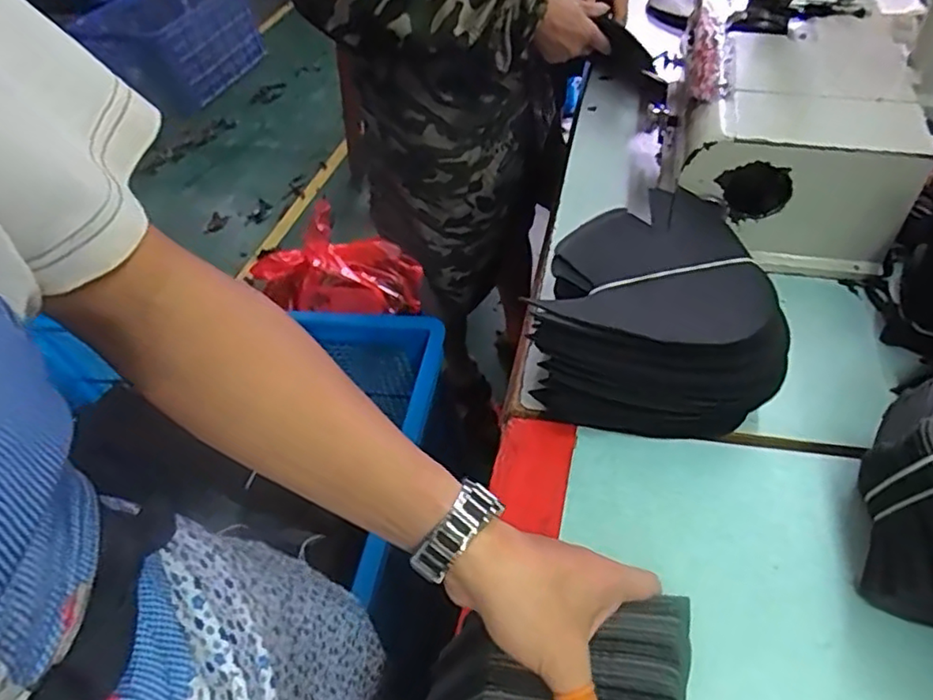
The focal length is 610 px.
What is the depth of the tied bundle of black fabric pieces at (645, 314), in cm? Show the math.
Endpoints: (530, 334), (789, 334)
Real size ~ 22.7 cm
Size in the image = 789 - 530 = 259 px
Distance = focal length * real size / size in the image = 610 * 22.7 / 259 = 53.5 cm
